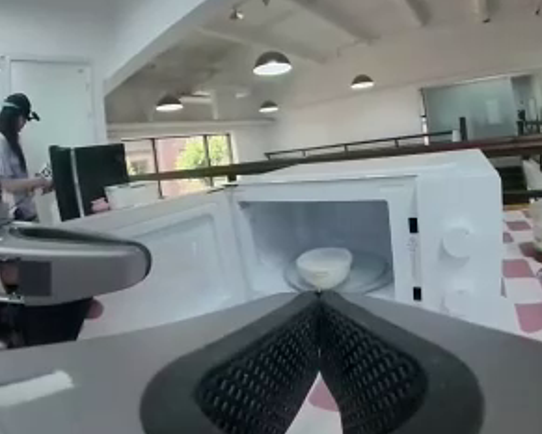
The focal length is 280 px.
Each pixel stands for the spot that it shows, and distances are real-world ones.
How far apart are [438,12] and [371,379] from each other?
5.735 metres

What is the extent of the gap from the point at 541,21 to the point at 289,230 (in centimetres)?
602.8

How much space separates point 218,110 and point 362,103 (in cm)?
278.9

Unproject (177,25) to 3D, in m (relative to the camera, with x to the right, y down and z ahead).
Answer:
(-0.779, -1.419, 1.829)

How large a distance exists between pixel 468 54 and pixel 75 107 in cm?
609.7

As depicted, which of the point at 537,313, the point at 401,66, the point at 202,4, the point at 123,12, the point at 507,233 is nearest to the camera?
the point at 537,313

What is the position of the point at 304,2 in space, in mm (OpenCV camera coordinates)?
(383, -3001, 3214)

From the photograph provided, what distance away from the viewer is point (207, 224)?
50.6 cm

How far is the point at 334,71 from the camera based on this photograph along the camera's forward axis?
4.943 metres

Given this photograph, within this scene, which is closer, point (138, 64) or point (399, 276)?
point (399, 276)

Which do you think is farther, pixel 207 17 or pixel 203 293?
pixel 207 17

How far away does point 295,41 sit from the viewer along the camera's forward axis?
14.189 feet

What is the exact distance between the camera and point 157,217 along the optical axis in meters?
0.433

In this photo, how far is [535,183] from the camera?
2.927 metres

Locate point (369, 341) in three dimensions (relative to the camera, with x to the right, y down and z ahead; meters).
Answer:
(0.027, 0.037, 0.079)

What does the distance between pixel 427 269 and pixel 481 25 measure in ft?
19.078

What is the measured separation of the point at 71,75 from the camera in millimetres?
2574

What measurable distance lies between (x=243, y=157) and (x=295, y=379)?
552.9 centimetres

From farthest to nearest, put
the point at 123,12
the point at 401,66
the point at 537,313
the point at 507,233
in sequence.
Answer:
1. the point at 401,66
2. the point at 123,12
3. the point at 507,233
4. the point at 537,313

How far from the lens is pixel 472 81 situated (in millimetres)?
3890

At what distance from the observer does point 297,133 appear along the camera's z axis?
17.482ft

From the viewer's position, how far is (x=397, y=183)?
33.7 centimetres

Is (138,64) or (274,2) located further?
(274,2)
